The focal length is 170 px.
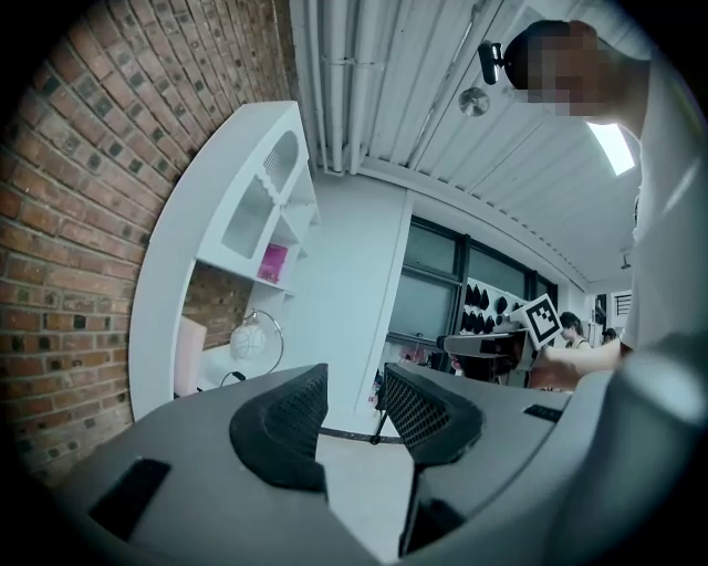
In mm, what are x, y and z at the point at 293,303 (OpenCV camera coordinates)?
(-496, 173, 1282)

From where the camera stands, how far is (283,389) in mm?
74

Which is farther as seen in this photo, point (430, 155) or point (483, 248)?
point (483, 248)

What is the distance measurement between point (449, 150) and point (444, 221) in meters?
0.94

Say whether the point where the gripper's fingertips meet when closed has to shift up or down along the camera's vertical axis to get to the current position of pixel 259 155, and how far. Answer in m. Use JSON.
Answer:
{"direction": "up", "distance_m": 0.450}

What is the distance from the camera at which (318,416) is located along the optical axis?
0.10m

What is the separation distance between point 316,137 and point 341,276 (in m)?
1.41

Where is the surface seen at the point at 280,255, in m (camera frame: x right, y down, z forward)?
(-0.480, -0.166, 1.003)

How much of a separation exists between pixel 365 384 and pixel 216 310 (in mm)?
1338

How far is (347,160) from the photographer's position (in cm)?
146.9

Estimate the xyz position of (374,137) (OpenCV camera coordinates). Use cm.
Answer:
(19.8, -153.5, 143.9)

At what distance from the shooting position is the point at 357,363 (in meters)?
1.42

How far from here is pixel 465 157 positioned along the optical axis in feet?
4.43

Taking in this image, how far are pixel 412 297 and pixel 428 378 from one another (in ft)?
6.43

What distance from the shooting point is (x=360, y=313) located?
149.1 centimetres

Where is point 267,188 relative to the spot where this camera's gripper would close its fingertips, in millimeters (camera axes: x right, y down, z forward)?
(-325, -389, 401)

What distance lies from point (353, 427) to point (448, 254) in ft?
7.95

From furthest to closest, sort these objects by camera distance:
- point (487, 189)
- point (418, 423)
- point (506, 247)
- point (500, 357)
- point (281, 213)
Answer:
point (506, 247)
point (487, 189)
point (281, 213)
point (500, 357)
point (418, 423)

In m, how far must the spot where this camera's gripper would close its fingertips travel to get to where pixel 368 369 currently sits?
1.53

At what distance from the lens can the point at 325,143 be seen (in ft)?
4.10

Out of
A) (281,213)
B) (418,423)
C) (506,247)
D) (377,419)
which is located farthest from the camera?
(506,247)

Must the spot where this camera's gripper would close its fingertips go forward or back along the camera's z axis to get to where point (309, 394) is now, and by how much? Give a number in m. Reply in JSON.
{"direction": "back", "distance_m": 0.022}

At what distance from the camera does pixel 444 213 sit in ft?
6.31

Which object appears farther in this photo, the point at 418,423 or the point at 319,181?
the point at 319,181

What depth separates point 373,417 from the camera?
132.9cm

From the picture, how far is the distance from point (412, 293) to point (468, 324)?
955 mm
